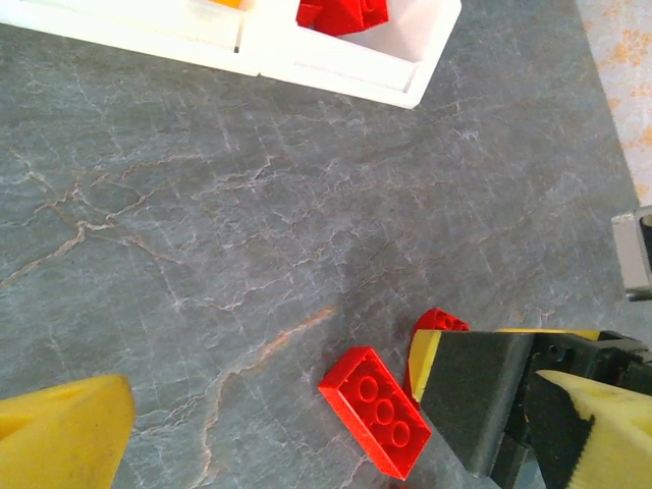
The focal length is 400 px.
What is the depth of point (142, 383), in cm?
17.4
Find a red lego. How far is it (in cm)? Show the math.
Location: (359, 387)
Endpoints: (339, 360), (414, 462)
Size in the image = sqrt((414 - 339)**2 + (462 - 360)**2) = 127 px
Actual size ~ 6.7 cm
Distance = focal length * actual size / size in the image = 400 * 6.7 / 127 = 21.1 cm
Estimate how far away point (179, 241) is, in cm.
19.8
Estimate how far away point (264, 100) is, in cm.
24.7
